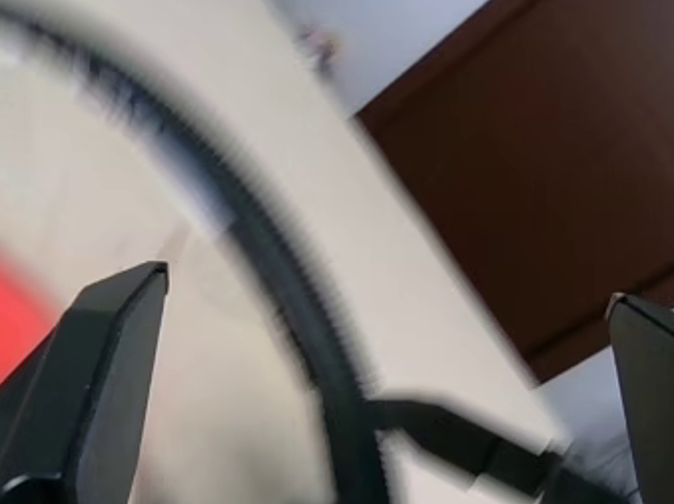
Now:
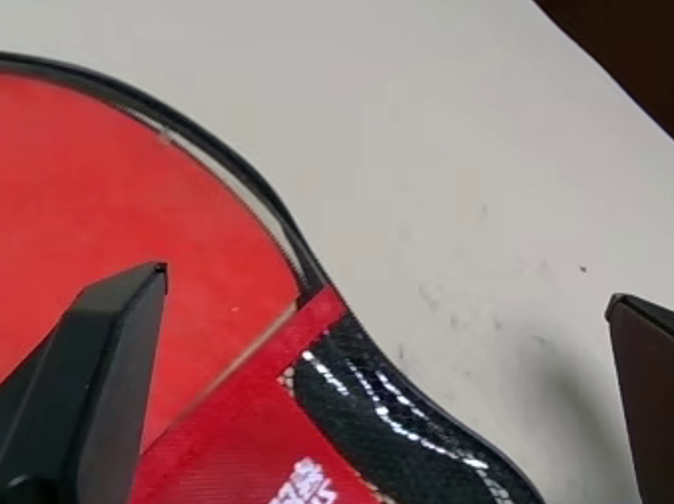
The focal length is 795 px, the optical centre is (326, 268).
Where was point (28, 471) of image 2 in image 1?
on the gripper
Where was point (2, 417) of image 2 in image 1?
on the gripper
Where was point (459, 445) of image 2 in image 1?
out of view
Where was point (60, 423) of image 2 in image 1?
on the gripper
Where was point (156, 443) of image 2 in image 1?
out of view
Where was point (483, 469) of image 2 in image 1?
out of view
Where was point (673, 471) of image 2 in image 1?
on the gripper
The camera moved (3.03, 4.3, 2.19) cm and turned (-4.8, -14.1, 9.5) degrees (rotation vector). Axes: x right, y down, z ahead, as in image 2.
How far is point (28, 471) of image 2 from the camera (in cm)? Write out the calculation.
Same point in image 1: it moves with the camera, so can't triangulate
Depth: about 7.7 cm
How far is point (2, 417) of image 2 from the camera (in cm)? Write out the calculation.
Same point in image 1: it moves with the camera, so can't triangulate
Depth: about 8.5 cm
